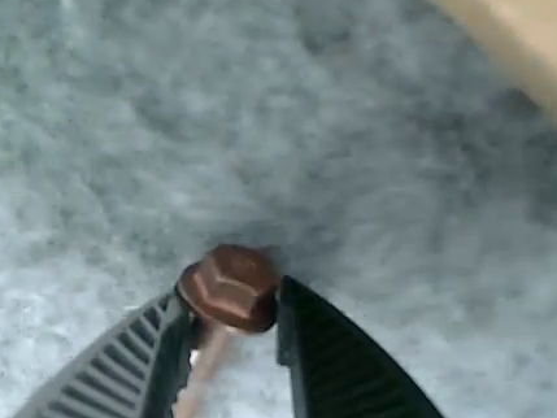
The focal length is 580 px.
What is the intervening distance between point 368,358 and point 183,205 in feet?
0.18

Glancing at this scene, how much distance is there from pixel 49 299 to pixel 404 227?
0.09 metres

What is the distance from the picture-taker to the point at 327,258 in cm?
13.3

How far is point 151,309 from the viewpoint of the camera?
11.3 centimetres

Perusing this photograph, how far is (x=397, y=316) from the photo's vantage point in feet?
0.45

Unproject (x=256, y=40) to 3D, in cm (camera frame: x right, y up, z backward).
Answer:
(-0.4, 3.3, -11.8)

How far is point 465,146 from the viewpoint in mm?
124

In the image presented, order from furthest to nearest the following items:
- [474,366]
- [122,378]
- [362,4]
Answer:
1. [474,366]
2. [362,4]
3. [122,378]

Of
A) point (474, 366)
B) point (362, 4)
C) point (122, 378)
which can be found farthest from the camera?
point (474, 366)

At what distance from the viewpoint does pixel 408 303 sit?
0.14m

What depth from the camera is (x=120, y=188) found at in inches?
5.09

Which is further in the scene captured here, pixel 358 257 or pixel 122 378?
pixel 358 257

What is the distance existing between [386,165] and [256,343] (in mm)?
52

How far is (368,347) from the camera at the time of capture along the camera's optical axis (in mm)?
102

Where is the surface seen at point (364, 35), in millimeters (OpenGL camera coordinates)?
(17, 34, -118)

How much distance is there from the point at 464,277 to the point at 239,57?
69 millimetres

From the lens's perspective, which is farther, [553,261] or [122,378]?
[553,261]

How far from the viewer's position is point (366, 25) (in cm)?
11.7

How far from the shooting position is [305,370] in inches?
3.83

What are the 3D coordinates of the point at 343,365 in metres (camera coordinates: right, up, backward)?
(0.011, -0.026, -0.098)

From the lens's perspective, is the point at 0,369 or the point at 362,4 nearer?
the point at 362,4

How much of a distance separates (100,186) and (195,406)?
58mm

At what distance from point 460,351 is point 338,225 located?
0.04 meters
